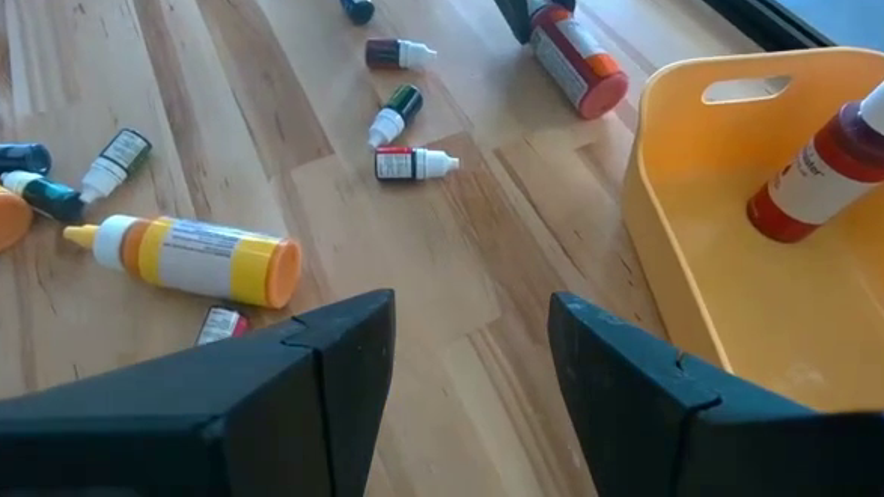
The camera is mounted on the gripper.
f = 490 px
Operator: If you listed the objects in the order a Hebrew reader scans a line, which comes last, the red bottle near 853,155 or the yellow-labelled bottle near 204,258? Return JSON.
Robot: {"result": "the yellow-labelled bottle"}
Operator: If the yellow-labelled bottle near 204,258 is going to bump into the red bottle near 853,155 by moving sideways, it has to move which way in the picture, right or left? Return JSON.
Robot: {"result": "right"}
